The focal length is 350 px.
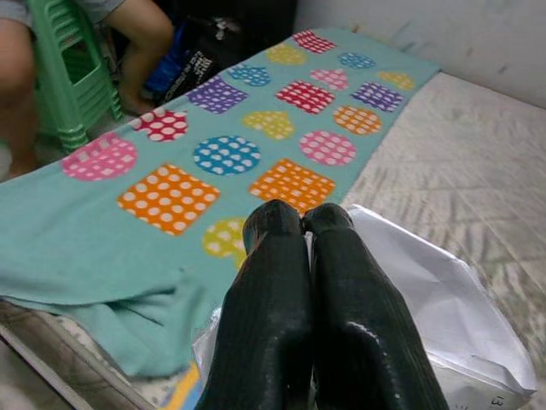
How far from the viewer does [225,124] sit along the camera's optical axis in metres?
0.793

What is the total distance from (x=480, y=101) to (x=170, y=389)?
1165 mm

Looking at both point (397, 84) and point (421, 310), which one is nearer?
point (421, 310)

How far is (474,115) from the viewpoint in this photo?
39.72 inches

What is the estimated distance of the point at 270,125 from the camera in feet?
2.677

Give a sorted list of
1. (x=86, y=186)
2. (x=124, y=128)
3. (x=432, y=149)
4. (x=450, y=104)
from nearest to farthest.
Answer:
(x=86, y=186) → (x=124, y=128) → (x=432, y=149) → (x=450, y=104)

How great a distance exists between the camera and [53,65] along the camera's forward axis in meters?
0.976

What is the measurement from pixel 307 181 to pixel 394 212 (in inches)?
7.03

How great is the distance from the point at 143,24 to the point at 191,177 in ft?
2.075

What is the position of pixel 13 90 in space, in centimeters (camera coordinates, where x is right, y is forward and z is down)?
(-60.0, 80.9, -26.1)

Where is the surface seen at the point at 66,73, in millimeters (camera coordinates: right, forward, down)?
(-606, 1027, -382)

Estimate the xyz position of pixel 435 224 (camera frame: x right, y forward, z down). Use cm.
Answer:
(31.4, 66.4, 4.1)

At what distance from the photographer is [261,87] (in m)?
0.930

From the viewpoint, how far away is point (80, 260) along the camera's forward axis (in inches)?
19.58

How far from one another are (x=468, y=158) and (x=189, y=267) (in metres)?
0.714

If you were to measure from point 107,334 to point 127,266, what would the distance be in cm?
10.2

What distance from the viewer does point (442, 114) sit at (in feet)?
3.223

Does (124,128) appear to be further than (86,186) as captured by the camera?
Yes

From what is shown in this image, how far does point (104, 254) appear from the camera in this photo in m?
0.511

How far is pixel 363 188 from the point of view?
70.7 centimetres

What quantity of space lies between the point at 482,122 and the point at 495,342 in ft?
3.518

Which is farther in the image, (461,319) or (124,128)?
(124,128)

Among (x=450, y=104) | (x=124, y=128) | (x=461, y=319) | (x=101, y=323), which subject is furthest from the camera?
(x=450, y=104)
